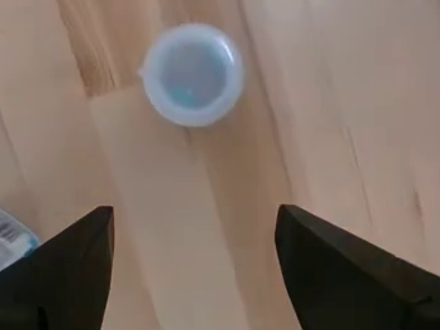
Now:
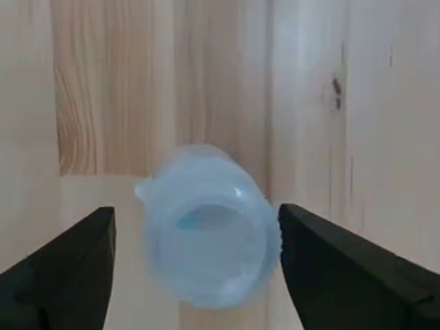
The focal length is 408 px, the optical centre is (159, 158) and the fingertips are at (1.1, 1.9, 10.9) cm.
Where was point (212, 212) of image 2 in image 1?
[200, 62]
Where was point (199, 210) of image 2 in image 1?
[190, 67]
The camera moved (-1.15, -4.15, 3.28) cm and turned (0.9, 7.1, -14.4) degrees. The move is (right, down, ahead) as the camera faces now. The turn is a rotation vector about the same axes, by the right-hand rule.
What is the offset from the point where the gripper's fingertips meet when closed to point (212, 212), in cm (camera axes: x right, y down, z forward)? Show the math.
Match in image 1: (200, 62)
Lens distortion: small
Corrected for the turn = (200, 62) rotated by (-0.9, -7.1, 14.4) degrees = (171, 76)
Shift in y = 76 - 212 = -136 px
Pixels from centre = 76 - 158 = -82 px
Depth = (focal length * move down - pixels from centre * move ahead) / shift = (408 * (-4.15) - (-82) * 3.28) / (-136) = (-1693.2 - (-268.96)) / (-136) = -1424.24 / (-136) = 10.5 cm
Right of the camera = (x - centre x) * depth / focal length = (212 - 159) * 10.5 / 408 = 1.4 cm
Down from the camera = (y - centre y) * depth / focal length = (212 - 158) * 10.5 / 408 = 1.4 cm
From the fingertips = (right, down, depth) - fingertips = (1.4, 1.4, 10.5) - (1.1, 1.9, 10.9) = (0.3, -0.5, -0.4) cm
If I closed now, would that point be between the fingertips? yes
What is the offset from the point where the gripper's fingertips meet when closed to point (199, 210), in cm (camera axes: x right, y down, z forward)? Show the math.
Match in image 1: (190, 67)
Lens distortion: small
Corrected for the turn = (190, 67) rotated by (-0.9, -7.1, 14.4) degrees = (161, 78)
Shift in y = 78 - 210 = -132 px
Pixels from centre = 78 - 158 = -80 px
Depth = (focal length * move down - pixels from centre * move ahead) / shift = (408 * (-4.15) - (-80) * 3.28) / (-132) = (-1693.2 - (-262.4)) / (-132) = -1430.8 / (-132) = 10.8 cm
Right of the camera = (x - centre x) * depth / focal length = (199 - 159) * 10.8 / 408 = 1.1 cm
Down from the camera = (y - centre y) * depth / focal length = (210 - 158) * 10.8 / 408 = 1.4 cm
From the fingertips = (right, down, depth) - fingertips = (1.1, 1.4, 10.8) - (1.1, 1.9, 10.9) = (0.0, -0.5, -0.1) cm
If I closed now, would that point be between the fingertips? yes
